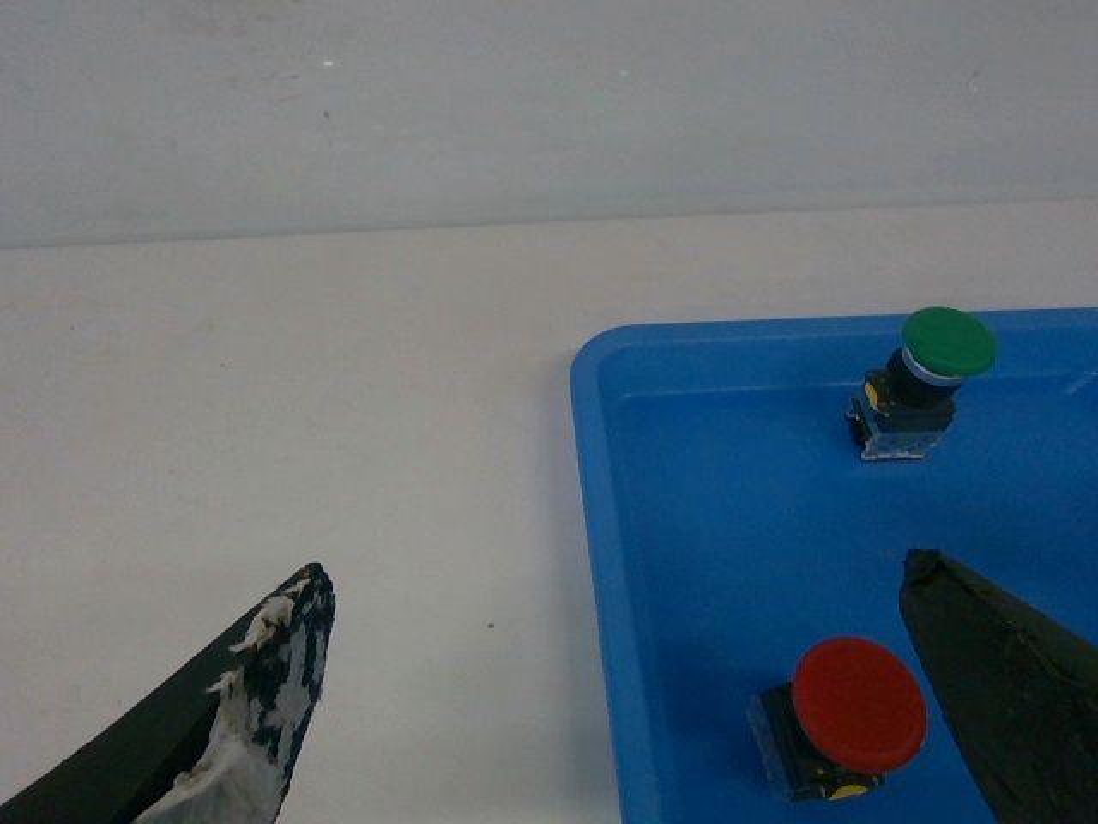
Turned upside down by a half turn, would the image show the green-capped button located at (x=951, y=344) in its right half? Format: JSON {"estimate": "no"}
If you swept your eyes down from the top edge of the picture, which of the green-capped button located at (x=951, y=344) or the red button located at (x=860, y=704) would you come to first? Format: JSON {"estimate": "the green-capped button"}
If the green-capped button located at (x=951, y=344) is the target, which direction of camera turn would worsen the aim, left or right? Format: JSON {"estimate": "left"}
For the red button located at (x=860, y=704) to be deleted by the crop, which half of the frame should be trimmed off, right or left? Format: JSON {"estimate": "right"}
